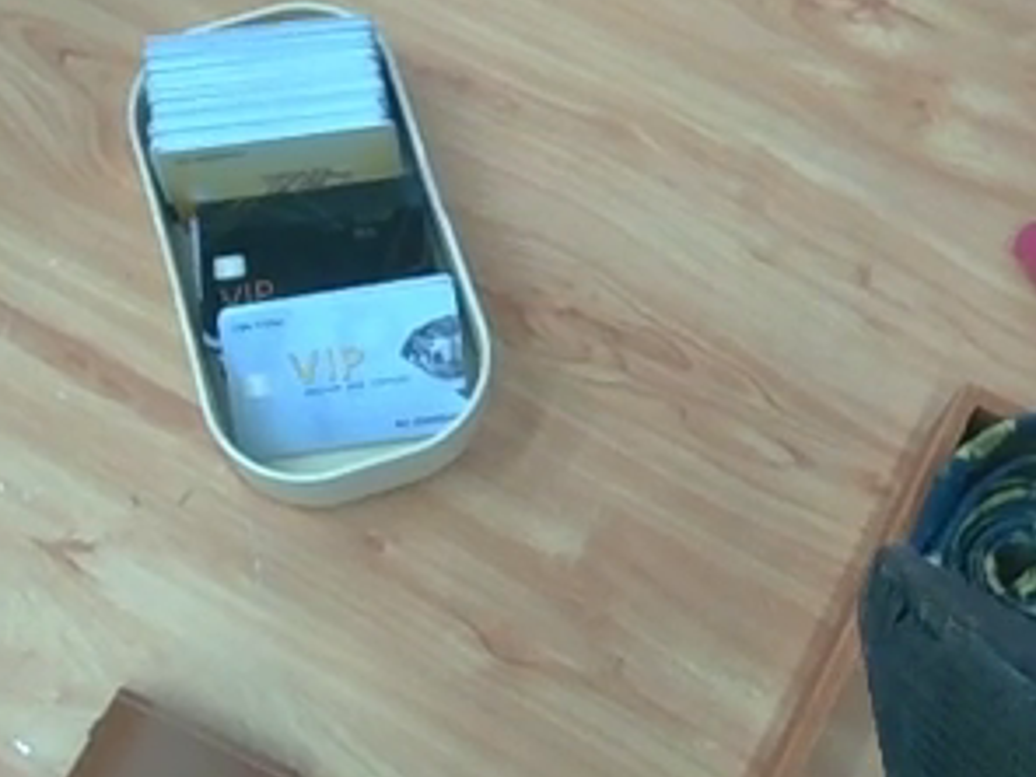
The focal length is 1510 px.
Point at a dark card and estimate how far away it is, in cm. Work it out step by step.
Pixel: (295, 260)
Opposite edges: (201, 276), (426, 211)
Apparent span = sqrt((426 - 201)^2 + (276 - 211)^2) = 234 px
Physical span: about 8.7 cm
Distance from the camera = focal length * physical span / apparent span = 1510 * 8.7 / 234 = 56.1 cm
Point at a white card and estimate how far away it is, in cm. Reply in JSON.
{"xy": [337, 372], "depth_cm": 54.7}
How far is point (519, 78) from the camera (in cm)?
61.4
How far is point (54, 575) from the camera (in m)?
0.546
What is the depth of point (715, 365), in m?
0.565
